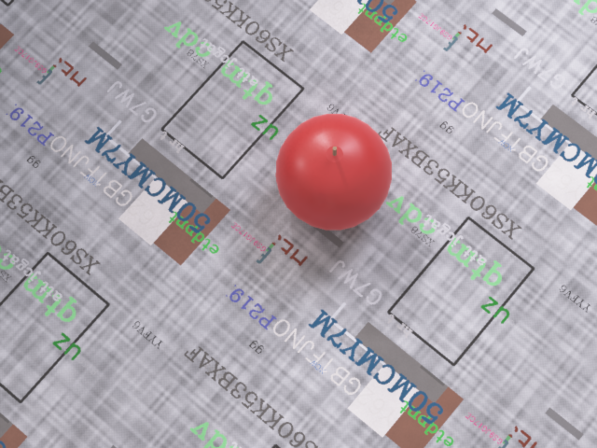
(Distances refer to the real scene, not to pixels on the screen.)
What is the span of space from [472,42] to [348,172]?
154 mm

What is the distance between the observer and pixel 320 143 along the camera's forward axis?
0.909m

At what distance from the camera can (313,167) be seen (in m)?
0.905

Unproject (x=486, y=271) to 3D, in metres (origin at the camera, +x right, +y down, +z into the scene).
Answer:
(0.118, 0.030, 0.953)

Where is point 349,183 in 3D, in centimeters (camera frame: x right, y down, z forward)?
(3.0, -2.4, 90.5)

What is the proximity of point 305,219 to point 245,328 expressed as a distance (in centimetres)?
7.8

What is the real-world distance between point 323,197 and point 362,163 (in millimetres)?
31

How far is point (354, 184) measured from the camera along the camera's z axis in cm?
90.5

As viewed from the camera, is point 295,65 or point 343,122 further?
point 295,65

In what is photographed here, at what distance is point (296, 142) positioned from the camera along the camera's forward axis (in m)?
0.917

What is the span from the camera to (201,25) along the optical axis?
1.003m

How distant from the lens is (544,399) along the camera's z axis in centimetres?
92.8

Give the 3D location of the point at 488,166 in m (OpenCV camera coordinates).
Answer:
(0.122, -0.037, 0.973)

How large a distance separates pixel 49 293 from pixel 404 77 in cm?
26.8

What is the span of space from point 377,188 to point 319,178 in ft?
0.121

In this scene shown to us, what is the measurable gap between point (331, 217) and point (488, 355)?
13.1cm

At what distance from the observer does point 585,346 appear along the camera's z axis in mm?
938

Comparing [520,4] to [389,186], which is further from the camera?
[520,4]

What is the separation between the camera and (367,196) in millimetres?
912

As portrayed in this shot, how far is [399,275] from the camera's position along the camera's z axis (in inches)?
37.49

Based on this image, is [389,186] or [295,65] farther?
[295,65]
